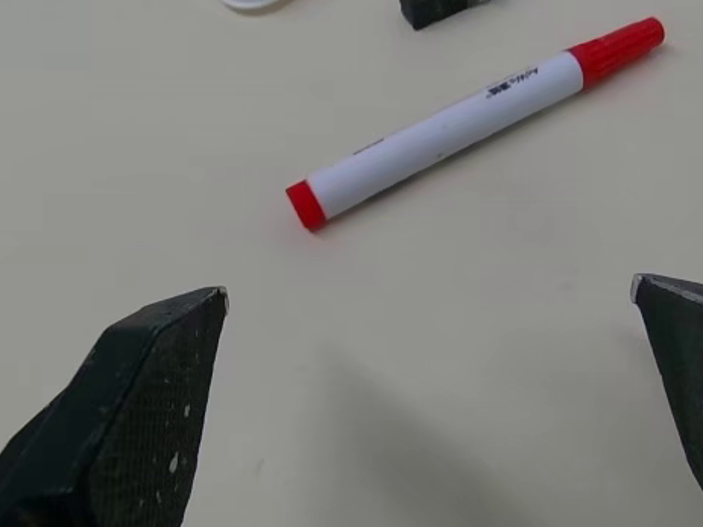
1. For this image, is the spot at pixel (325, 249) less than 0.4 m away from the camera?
yes
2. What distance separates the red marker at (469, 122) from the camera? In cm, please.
approx. 17.4 cm
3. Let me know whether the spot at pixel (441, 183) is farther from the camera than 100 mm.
yes
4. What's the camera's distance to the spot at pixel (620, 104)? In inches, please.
approx. 7.0 in
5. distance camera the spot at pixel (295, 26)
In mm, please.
approx. 223 mm
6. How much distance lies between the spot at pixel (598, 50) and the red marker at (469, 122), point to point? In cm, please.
approx. 4.7 cm
